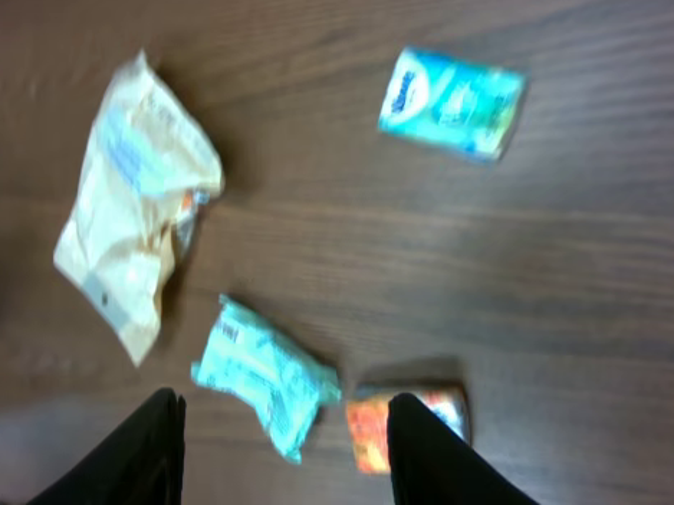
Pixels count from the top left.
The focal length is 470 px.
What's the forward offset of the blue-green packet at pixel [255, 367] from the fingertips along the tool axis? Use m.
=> 0.210 m
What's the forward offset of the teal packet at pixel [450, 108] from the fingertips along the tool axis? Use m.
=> 0.207 m
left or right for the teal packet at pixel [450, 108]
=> Right
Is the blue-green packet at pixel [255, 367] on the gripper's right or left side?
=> Left
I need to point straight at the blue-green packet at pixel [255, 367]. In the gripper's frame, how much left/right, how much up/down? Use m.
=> 0.034 m left, 0.160 m down
